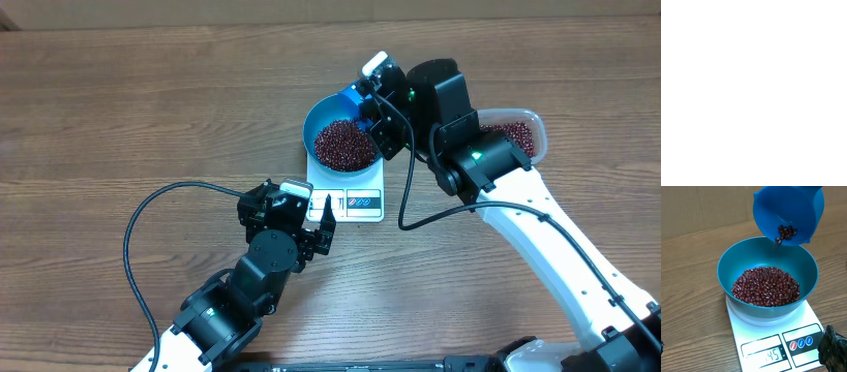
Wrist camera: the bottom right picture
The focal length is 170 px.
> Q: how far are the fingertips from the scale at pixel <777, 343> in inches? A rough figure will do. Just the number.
8
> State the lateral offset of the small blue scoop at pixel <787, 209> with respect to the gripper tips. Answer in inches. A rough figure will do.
right 2
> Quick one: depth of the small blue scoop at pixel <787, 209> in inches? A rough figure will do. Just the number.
8
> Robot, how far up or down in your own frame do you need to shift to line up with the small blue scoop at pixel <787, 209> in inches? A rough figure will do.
up 2
